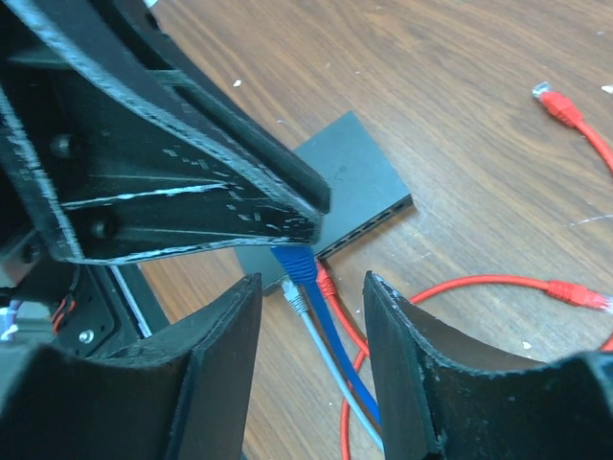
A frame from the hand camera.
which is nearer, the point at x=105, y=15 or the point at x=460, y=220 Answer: point at x=105, y=15
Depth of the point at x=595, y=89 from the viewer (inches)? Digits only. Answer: 11.8
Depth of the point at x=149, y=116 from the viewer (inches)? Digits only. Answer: 3.8
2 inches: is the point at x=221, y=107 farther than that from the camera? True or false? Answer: True.
